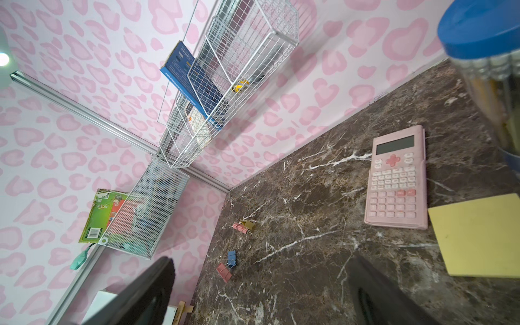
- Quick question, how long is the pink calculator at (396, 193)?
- about 160 millimetres
